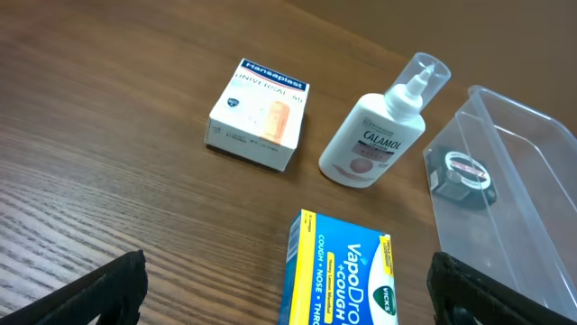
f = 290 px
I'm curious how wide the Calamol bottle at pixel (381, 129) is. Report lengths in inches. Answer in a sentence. Side to side, the width of the Calamol bottle at pixel (381, 129) is about 2.3 inches.
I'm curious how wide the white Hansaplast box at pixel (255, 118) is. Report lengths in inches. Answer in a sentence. Side to side, the width of the white Hansaplast box at pixel (255, 118) is about 3.1 inches.
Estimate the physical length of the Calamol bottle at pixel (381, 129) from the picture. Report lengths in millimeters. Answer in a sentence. The longest side of the Calamol bottle at pixel (381, 129) is approximately 140 millimeters.
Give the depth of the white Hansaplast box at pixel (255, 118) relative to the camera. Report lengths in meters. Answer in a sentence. Relative to the camera, the white Hansaplast box at pixel (255, 118) sits at a depth of 0.263 meters.
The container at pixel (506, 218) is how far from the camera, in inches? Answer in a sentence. Measured from the camera, the container at pixel (506, 218) is 8.9 inches away.
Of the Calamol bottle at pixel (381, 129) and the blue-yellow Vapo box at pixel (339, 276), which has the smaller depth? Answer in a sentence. In this photo, of the Calamol bottle at pixel (381, 129) and the blue-yellow Vapo box at pixel (339, 276), the one closer to the camera is the blue-yellow Vapo box.
